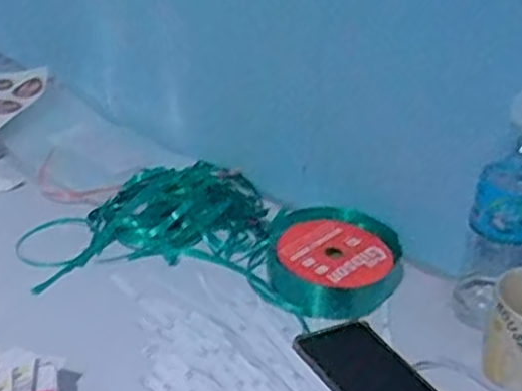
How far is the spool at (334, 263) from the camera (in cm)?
75.8
